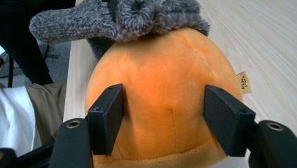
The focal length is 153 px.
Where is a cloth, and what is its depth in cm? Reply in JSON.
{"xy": [105, 17], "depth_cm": 10.9}
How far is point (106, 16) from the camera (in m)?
0.11
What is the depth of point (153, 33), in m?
0.10
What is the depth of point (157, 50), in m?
0.09
